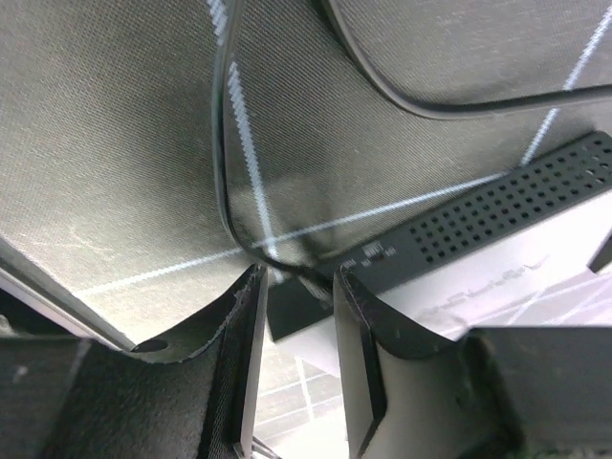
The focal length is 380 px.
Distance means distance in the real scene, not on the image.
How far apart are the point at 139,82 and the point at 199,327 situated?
0.056 meters

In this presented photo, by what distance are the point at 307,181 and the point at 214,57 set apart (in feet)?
0.162

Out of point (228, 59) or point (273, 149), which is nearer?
point (228, 59)

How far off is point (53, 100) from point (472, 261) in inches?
5.86

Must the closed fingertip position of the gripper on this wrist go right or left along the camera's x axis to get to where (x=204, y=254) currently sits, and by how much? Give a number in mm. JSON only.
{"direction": "left", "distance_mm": 33}

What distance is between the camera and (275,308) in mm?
156

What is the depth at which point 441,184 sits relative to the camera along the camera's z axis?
0.477 feet

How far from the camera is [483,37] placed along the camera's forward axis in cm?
9.8

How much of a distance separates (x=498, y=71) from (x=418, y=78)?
0.027 metres

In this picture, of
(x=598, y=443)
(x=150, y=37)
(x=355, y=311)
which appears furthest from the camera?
(x=355, y=311)

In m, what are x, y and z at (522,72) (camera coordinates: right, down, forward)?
(0.065, -0.048, 0.112)

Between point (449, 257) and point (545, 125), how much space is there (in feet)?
0.195

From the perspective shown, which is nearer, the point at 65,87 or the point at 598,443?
the point at 598,443

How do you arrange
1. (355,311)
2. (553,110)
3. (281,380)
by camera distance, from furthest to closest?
(281,380), (553,110), (355,311)

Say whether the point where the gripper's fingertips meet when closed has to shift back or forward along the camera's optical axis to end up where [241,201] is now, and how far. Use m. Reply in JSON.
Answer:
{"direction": "back", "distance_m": 0.031}

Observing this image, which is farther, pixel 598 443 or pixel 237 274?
pixel 237 274

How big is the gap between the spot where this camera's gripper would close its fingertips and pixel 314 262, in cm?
1.5

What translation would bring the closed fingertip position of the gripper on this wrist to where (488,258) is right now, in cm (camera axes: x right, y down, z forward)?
(7.9, -0.7, 0.7)

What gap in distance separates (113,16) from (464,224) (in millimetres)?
136

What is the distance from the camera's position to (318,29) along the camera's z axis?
8.3 centimetres

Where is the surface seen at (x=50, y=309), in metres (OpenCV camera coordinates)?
(-0.091, 0.028, 0.132)

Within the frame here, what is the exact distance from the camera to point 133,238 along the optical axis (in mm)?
117

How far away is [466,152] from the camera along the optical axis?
13.5 cm

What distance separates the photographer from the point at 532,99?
11.9cm

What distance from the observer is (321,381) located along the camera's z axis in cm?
31.7

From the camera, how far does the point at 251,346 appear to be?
0.329 feet

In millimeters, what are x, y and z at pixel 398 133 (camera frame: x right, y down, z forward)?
(28, -30, 116)
